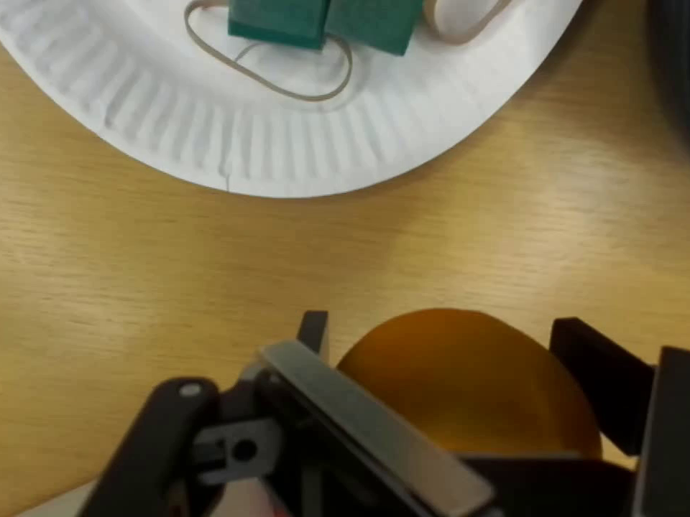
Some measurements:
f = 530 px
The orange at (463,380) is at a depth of 121 mm.
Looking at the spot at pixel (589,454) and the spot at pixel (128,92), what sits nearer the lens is the spot at pixel (589,454).
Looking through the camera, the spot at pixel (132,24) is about 202 mm away.
